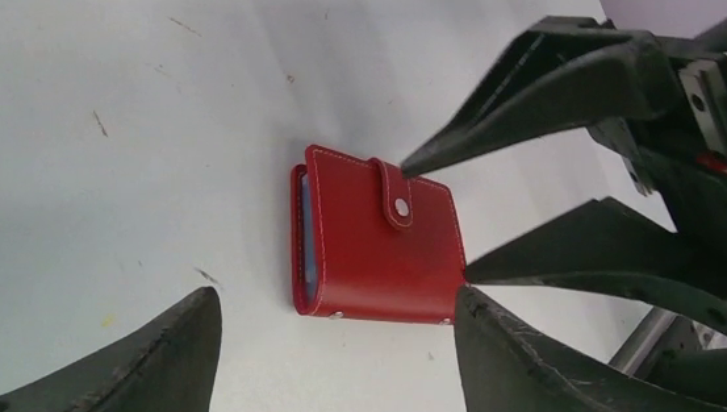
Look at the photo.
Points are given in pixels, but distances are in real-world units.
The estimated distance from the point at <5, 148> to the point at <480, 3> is 381 millimeters.
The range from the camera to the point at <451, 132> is 246 millimeters.
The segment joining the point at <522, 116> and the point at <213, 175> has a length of 127 millimeters.
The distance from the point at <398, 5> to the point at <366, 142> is 119 millimeters.
